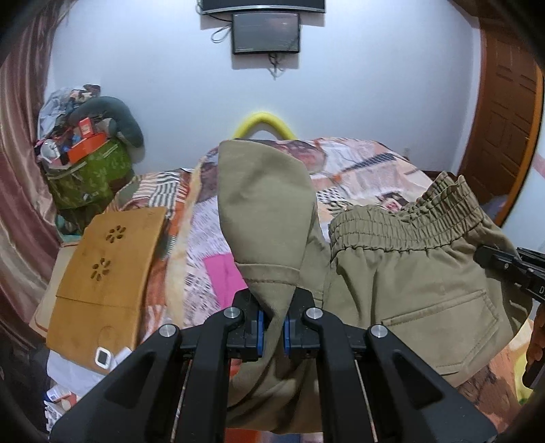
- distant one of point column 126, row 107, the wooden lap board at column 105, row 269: point column 126, row 107
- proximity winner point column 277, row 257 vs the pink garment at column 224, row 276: point column 277, row 257
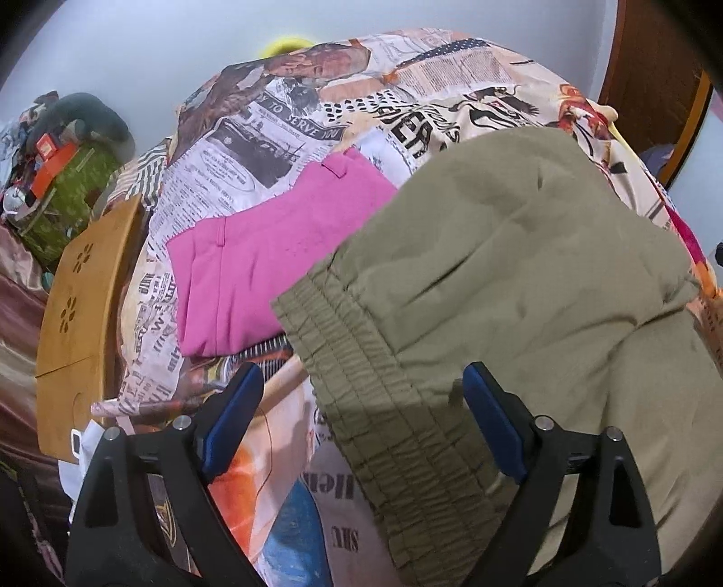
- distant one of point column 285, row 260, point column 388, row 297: point column 285, row 260
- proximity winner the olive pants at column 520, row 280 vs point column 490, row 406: point column 490, row 406
